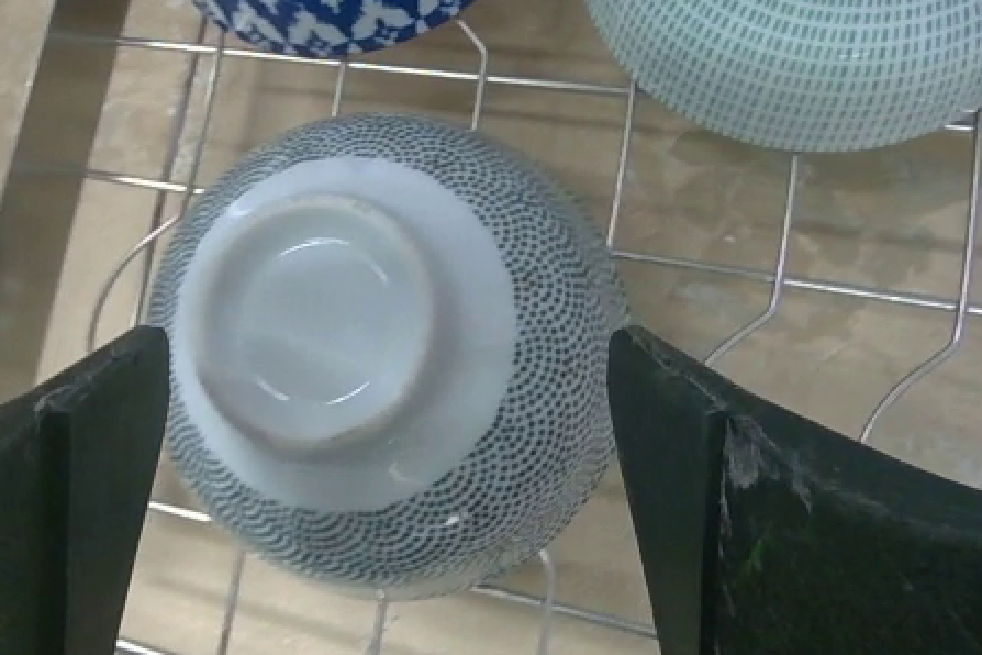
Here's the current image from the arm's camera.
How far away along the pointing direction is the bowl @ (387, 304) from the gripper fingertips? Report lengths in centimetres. ~1.0 cm
